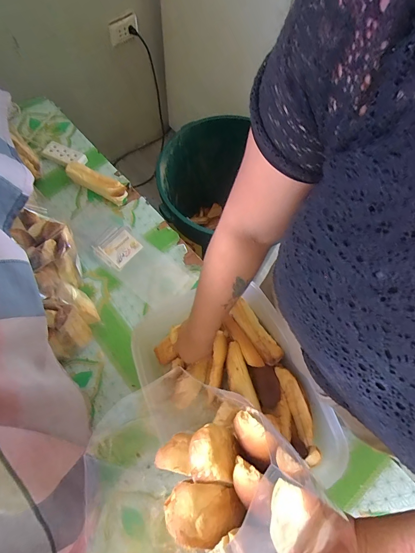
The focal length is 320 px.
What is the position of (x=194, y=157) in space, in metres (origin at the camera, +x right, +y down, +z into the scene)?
(-0.043, -0.385, 1.035)

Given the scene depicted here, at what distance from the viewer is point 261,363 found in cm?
53.9

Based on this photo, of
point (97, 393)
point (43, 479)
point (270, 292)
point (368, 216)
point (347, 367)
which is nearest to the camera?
point (368, 216)

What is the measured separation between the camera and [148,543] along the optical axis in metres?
0.503

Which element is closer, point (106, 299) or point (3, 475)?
point (3, 475)

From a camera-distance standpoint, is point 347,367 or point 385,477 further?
point 385,477

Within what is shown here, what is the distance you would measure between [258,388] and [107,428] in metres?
0.278

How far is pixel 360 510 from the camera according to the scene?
528 millimetres

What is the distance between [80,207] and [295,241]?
620mm

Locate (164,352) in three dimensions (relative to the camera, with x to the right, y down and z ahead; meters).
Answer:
(-0.081, 0.141, 0.595)

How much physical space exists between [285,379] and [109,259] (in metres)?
0.429

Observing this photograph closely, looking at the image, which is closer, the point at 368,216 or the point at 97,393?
the point at 368,216

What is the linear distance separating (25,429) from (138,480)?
26.7 cm

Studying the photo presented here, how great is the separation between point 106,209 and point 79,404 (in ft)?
1.424

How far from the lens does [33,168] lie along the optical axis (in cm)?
73.4

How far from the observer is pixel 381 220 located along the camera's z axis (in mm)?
170

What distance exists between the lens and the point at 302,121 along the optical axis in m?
0.213

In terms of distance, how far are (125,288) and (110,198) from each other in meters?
0.217

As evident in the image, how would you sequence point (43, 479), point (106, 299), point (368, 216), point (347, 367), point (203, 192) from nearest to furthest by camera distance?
point (368, 216)
point (347, 367)
point (43, 479)
point (106, 299)
point (203, 192)

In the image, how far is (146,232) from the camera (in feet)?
2.319

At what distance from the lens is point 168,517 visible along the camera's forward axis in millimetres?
262

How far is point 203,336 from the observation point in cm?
49.5

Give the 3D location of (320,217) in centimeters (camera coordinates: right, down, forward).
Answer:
(7.3, -3.8, 20.5)
